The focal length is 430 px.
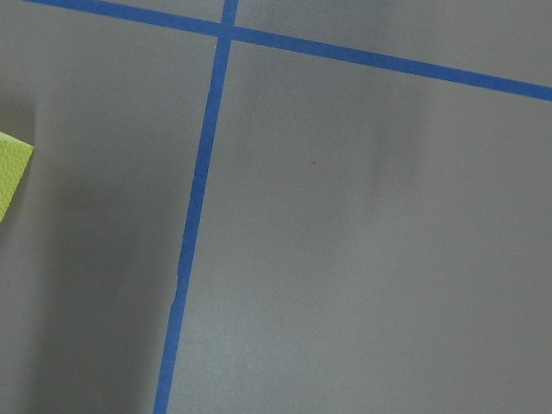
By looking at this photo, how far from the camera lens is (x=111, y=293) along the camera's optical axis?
1.026ft

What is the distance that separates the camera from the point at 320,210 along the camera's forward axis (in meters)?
0.321

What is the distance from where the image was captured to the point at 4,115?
30.3cm

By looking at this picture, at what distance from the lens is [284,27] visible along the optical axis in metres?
0.313

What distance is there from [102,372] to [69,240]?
3.98 inches

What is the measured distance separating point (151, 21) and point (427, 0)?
0.205 meters

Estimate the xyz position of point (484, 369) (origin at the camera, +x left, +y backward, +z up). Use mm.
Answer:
(-162, -334, -126)

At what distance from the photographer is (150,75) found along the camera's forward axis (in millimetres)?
308

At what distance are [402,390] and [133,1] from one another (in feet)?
1.159

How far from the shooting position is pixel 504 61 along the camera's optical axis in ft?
1.064

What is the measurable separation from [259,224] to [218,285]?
55 mm

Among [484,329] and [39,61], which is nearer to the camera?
[39,61]

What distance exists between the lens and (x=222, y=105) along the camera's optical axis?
0.313 metres

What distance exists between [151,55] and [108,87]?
0.038m

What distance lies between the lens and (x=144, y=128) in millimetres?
309

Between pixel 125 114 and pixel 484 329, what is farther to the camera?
pixel 484 329

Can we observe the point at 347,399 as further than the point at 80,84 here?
Yes

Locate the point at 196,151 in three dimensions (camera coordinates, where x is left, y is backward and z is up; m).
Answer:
(0.059, -0.313, 0.041)

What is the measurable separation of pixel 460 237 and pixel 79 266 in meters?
0.286

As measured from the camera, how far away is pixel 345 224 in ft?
1.057

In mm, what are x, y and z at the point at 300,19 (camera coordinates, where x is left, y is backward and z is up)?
(-18, -313, 138)
